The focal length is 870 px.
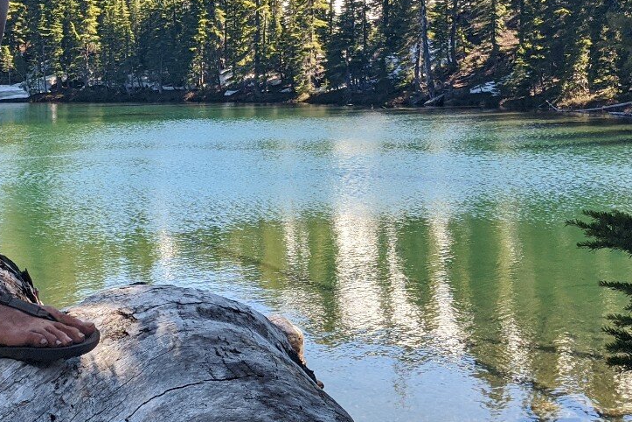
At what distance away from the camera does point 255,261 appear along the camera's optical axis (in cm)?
1509

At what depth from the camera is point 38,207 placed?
1940 centimetres

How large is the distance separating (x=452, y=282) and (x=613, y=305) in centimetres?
233

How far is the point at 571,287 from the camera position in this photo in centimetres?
1391

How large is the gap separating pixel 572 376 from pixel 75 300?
664 centimetres

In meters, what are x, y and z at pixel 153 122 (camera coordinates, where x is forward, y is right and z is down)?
(43.78, -8.31, -4.53)

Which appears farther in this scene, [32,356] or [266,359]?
[266,359]

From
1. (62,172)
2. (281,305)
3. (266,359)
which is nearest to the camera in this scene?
(266,359)

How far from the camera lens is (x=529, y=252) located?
15781 millimetres

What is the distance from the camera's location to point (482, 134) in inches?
1302

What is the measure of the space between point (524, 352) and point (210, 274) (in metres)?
5.17

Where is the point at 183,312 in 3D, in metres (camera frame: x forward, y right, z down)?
(1.98, -0.30, 0.23)

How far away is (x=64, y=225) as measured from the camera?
1750 cm

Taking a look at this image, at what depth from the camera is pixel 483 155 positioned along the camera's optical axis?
27.0m

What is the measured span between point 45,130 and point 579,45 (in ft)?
84.0

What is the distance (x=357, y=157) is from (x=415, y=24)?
88.1ft

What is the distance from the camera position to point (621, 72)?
1579 inches

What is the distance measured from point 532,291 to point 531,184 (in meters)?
8.39

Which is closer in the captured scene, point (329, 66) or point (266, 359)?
point (266, 359)

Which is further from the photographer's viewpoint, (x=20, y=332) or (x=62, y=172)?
(x=62, y=172)

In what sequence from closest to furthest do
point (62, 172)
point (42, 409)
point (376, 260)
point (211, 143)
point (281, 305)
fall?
point (42, 409) < point (281, 305) < point (376, 260) < point (62, 172) < point (211, 143)

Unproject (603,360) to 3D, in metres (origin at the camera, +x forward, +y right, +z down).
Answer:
(11.00, 3.40, 1.76)

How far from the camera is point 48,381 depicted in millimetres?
1656
